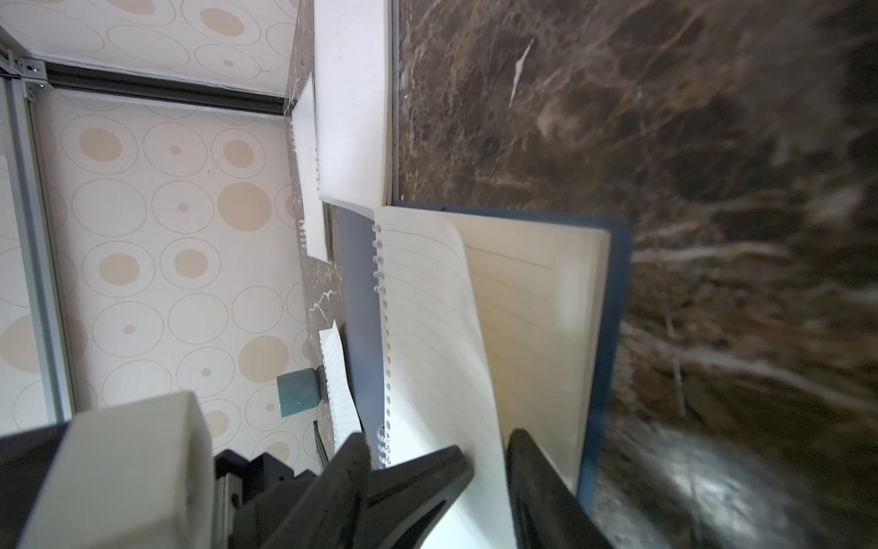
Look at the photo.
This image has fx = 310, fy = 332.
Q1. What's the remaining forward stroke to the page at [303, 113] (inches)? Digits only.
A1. 15.4

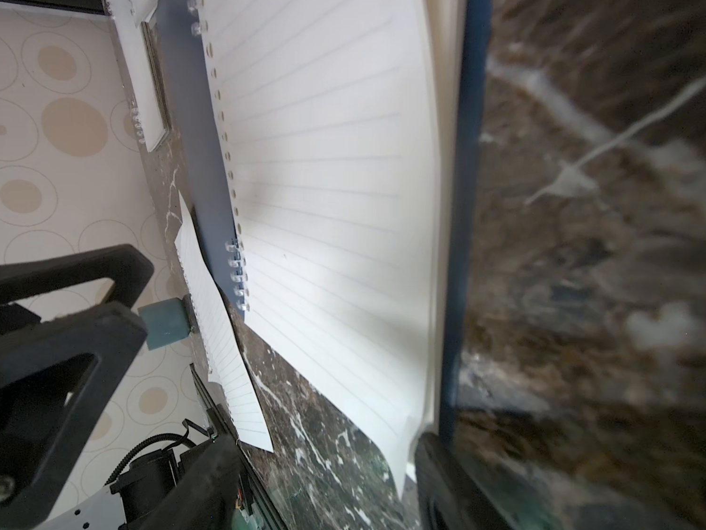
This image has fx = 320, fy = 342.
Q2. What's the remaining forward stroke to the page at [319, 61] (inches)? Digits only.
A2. 1.9

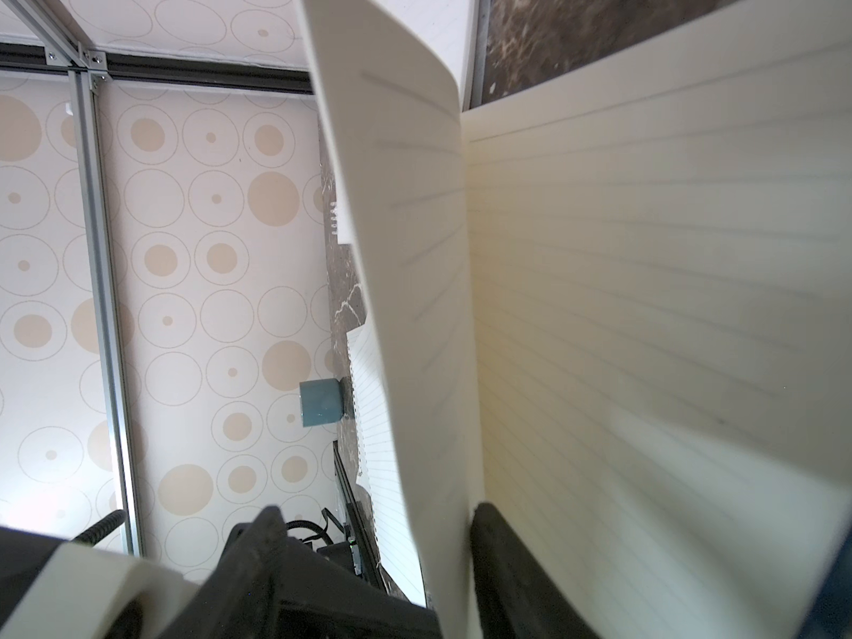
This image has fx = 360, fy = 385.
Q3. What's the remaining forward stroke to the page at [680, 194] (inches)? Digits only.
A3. 1.0

